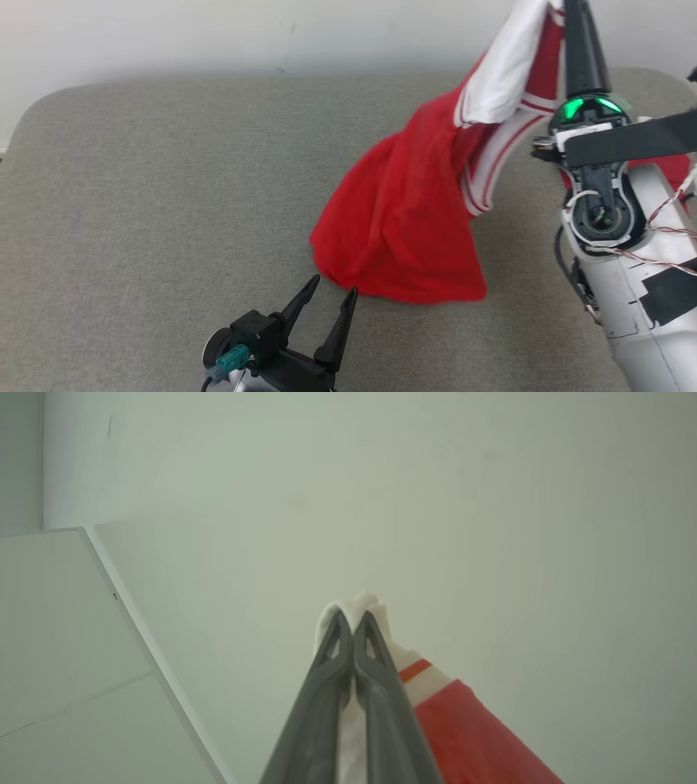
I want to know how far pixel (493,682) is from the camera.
49.9 cm
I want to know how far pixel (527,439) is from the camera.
42.5 cm
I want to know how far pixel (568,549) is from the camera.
41.1 cm
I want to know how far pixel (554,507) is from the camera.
41.7 cm
